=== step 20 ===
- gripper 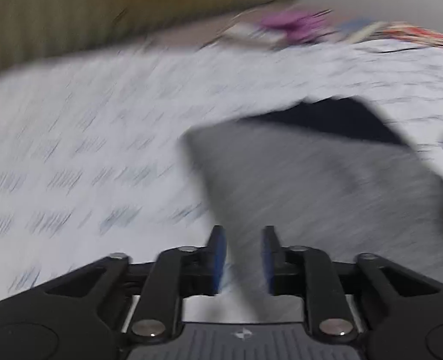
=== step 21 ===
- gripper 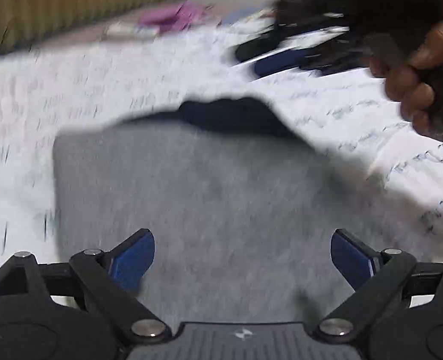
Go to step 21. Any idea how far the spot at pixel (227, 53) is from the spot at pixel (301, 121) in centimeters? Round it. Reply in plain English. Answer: Straight-line distance, the spot at pixel (227, 53) to the spot at pixel (301, 121): 29 cm.
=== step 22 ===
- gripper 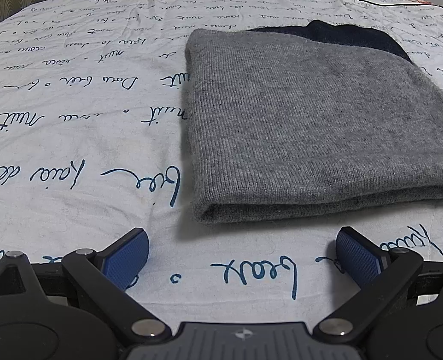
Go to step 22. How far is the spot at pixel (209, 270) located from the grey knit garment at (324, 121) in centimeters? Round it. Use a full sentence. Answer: Between the spot at pixel (209, 270) and the grey knit garment at (324, 121), the distance is 11 cm.
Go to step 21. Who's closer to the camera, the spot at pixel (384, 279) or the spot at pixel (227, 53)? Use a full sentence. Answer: Measured from the camera, the closer of the spot at pixel (384, 279) and the spot at pixel (227, 53) is the spot at pixel (384, 279).
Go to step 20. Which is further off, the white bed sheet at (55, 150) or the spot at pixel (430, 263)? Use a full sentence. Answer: Between the white bed sheet at (55, 150) and the spot at pixel (430, 263), the object deeper in the scene is the white bed sheet at (55, 150).
